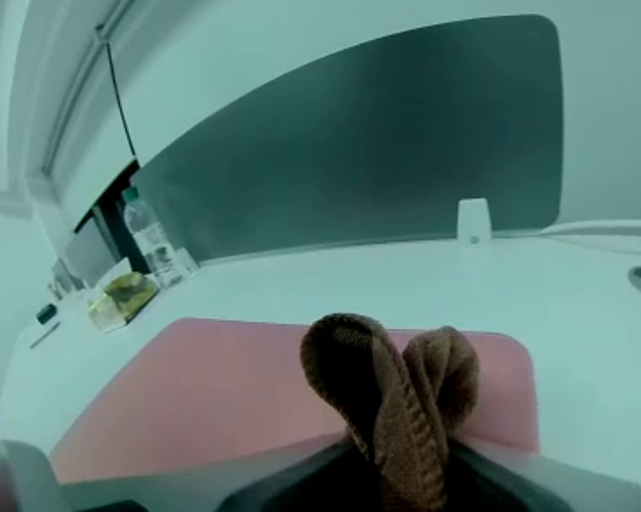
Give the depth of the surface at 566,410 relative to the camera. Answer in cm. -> About 8.5 centimetres.
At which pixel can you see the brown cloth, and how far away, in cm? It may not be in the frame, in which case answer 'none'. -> 389,373, 7.5 centimetres
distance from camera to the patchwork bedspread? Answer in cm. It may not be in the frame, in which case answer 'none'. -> none
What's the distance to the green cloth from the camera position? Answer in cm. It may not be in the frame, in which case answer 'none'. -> none
